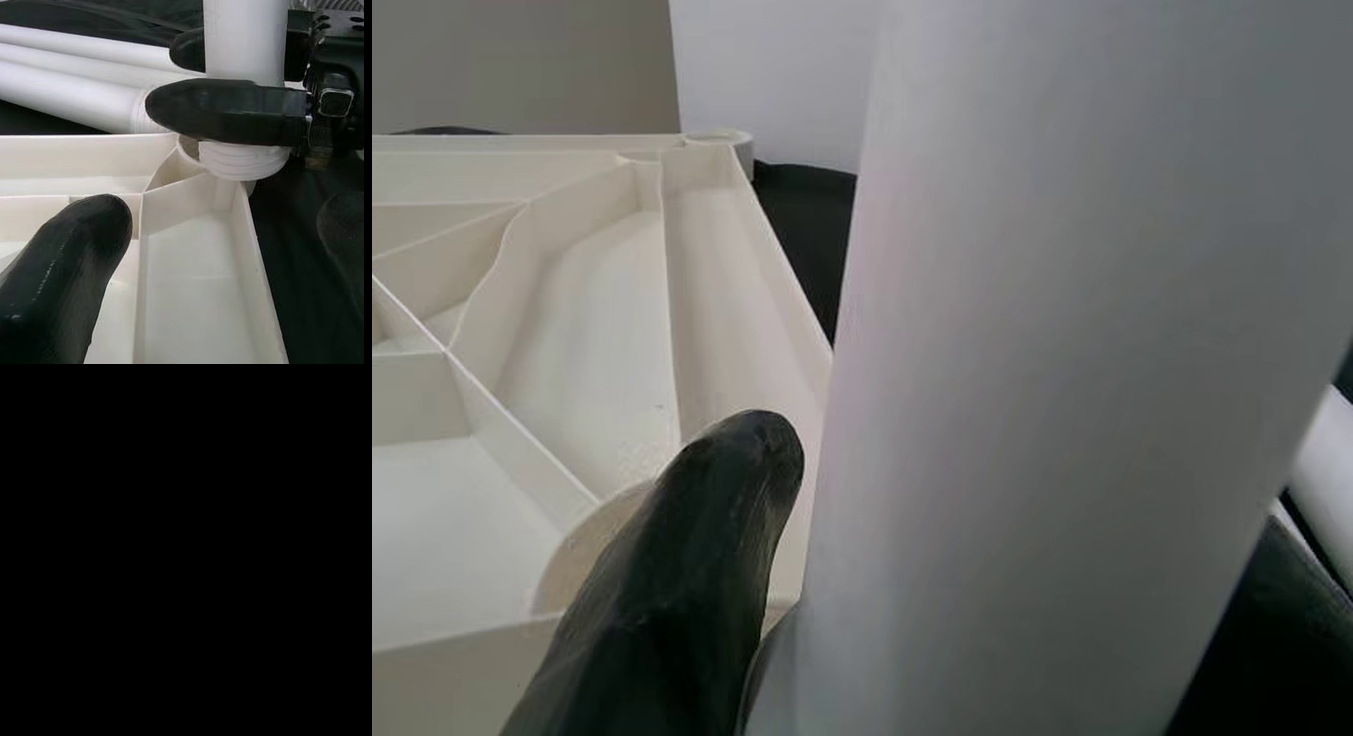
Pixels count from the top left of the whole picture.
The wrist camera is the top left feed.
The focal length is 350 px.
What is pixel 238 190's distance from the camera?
0.638 ft

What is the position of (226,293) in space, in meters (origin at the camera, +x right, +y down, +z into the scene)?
(0.023, 0.057, 0.173)

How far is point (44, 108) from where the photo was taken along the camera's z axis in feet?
0.945

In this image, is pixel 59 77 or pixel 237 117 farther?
pixel 59 77

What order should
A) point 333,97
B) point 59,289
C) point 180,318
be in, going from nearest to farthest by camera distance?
point 59,289, point 333,97, point 180,318

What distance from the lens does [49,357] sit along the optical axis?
0.189 ft

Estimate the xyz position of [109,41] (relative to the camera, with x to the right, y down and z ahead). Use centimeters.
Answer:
(-7.1, -13.9, 34.1)

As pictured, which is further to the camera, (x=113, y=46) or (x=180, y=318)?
(x=113, y=46)

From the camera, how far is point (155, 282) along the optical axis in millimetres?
180

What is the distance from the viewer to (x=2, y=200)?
16.7cm

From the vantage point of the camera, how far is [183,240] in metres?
0.198

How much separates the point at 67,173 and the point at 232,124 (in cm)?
11.1

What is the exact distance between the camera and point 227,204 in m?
0.208

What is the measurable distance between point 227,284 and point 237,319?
0.019 meters

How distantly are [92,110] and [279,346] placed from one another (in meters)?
0.210

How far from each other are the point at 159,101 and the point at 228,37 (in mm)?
39

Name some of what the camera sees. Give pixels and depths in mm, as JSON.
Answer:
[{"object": "rim wall", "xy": [260, 263], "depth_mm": 159}]

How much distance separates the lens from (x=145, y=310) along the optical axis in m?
0.168
